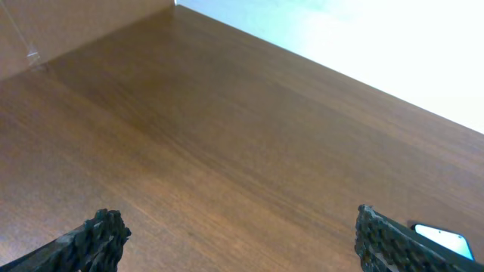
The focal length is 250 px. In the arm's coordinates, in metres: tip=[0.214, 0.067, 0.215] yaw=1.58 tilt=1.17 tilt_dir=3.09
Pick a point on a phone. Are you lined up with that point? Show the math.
Phone: at (449, 239)
Going straight down, the gripper lands: below the image
Gap right in the image ≈ 0.334 m
Gap up in the image ≈ 0.080 m
Image right, in the arm's axes = (cos(yaw), sin(yaw)) = (cos(1.58), sin(1.58)) = (-0.009, 1.000)
Image up, in the arm's axes = (-sin(yaw), cos(yaw)) = (-1.000, -0.009)
Move = gap right × image right + gap up × image up = 0.334 × (-0.009, 1.000) + 0.080 × (-1.000, -0.009) = (-0.083, 0.333) m
Goal = tip + move = (0.214, 0.067) + (-0.083, 0.333) = (0.131, 0.400) m
Length of the move = √((-0.083)² + 0.333²) = 0.343 m
Lined up (within 0.02 m)? 0.343 ≥ 0.02, so no
